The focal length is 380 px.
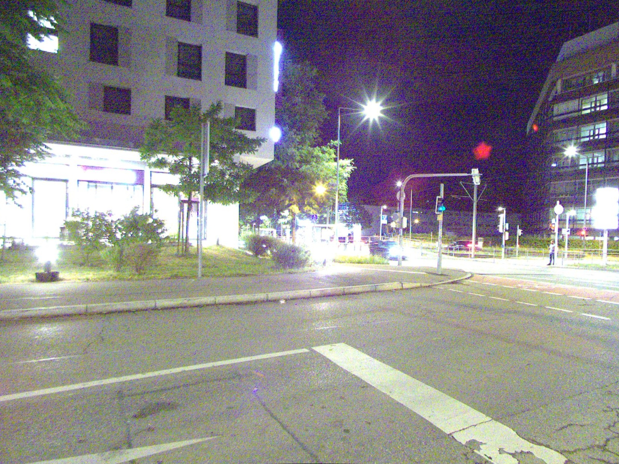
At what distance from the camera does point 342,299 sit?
26.7ft

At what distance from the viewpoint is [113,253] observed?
31.1ft

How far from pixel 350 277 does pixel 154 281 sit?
4908mm

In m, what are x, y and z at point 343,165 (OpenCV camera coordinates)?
(3.18, -5.92, 35.31)

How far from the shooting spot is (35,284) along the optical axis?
294 inches

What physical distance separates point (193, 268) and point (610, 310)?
32.0 ft

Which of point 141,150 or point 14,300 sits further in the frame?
point 141,150

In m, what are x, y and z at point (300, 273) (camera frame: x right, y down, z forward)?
(-0.25, 1.13, 10.80)

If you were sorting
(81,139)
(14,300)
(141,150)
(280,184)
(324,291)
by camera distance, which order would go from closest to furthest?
(14,300), (324,291), (141,150), (81,139), (280,184)

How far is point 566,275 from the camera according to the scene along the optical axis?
14774 millimetres

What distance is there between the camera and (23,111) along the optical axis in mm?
7429

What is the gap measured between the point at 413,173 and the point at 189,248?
13.6m

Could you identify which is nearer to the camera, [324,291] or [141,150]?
[324,291]

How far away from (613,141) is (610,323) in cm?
5895

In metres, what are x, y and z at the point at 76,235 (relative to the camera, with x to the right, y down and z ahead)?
(-6.25, 0.10, 10.35)

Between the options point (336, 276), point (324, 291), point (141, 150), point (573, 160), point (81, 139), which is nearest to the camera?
point (324, 291)

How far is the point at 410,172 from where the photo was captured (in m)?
22.4

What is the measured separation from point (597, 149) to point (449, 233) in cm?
2556

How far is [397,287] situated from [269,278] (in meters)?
3.47

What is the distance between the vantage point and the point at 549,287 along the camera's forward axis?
11007 millimetres

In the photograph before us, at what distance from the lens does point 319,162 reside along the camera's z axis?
95.1 ft

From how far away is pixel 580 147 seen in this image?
5459 cm

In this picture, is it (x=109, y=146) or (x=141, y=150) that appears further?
(x=109, y=146)
